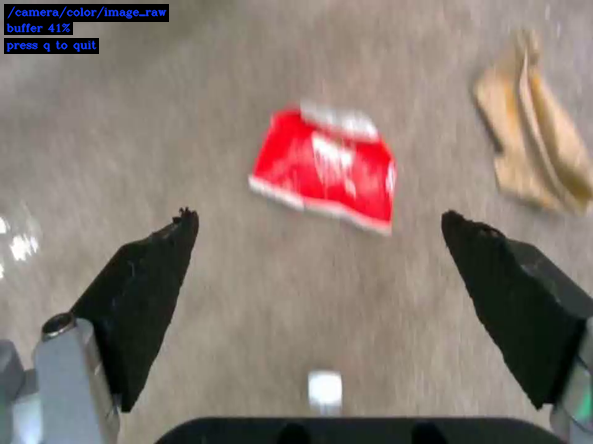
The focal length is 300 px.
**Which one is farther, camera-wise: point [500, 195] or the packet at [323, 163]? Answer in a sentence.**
Point [500, 195] sits farther back.

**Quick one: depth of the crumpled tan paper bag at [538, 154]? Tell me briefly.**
Somewhere near 372 millimetres.

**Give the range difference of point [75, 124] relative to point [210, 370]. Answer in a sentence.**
Point [75, 124] is farther by 44 millimetres.

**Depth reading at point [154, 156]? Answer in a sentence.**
The depth is 338 millimetres.

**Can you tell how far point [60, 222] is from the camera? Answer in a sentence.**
It's 305 millimetres away.

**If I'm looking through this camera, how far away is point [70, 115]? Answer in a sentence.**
It's roughly 336 millimetres from the lens.

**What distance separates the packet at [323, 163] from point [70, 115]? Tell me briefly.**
Best guess: 289 millimetres.

